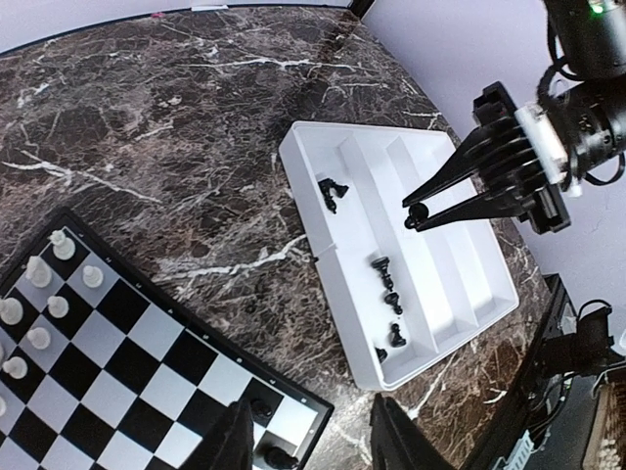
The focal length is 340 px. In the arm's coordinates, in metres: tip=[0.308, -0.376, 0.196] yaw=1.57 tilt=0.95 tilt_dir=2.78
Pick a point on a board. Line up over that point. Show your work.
Board: pixel (133, 379)
Where the gripper would land: (214, 395)
Offset right in the picture: about -0.062 m
Offset up in the picture: about 0.006 m
Picture right, in the arm's axes = (cos(yaw), sin(yaw)) = (cos(1.57), sin(1.57)) = (0.001, 1.000)
Picture up, in the arm's axes = (-sin(yaw), cos(yaw)) = (-1.000, 0.001)
Move = offset right * picture right + offset up * picture up = -0.062 * (0.001, 1.000) + 0.006 * (-1.000, 0.001) = (-0.006, -0.062) m
New position = tip + move = (0.308, -0.376) + (-0.006, -0.062) = (0.302, -0.438) m
Length of the move = sqrt((-0.006)^2 + (-0.062)^2) = 0.062 m
Lined up to begin with (within 0.02 m)? 0.062 >= 0.02, so no
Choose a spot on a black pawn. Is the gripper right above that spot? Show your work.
Black pawn: pixel (398, 342)
Where the gripper would land: (214, 395)
Offset right in the picture: about 0.177 m
Offset up in the picture: about 0.049 m
Picture right, in the arm's axes = (cos(yaw), sin(yaw)) = (cos(1.57), sin(1.57)) = (0.001, 1.000)
Picture up, in the arm's axes = (-sin(yaw), cos(yaw)) = (-1.000, 0.001)
Move = offset right * picture right + offset up * picture up = 0.177 * (0.001, 1.000) + 0.049 * (-1.000, 0.001) = (-0.049, 0.177) m
New position = tip + move = (0.308, -0.376) + (-0.049, 0.177) = (0.259, -0.199) m
Length of the move = sqrt((-0.049)^2 + 0.177^2) = 0.184 m
Lined up (within 0.02 m)? 0.184 >= 0.02, so no
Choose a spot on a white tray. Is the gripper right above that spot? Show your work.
White tray: pixel (448, 271)
Where the gripper would land: (214, 395)
Offset right in the picture: about 0.263 m
Offset up in the picture: about 0.133 m
Picture right, in the arm's axes = (cos(yaw), sin(yaw)) = (cos(1.57), sin(1.57)) = (0.001, 1.000)
Picture up, in the arm's axes = (-sin(yaw), cos(yaw)) = (-1.000, 0.001)
Move = offset right * picture right + offset up * picture up = 0.263 * (0.001, 1.000) + 0.133 * (-1.000, 0.001) = (-0.133, 0.263) m
New position = tip + move = (0.308, -0.376) + (-0.133, 0.263) = (0.175, -0.113) m
Length of the move = sqrt((-0.133)^2 + 0.263^2) = 0.295 m
Lined up (within 0.02 m)? 0.295 >= 0.02, so no
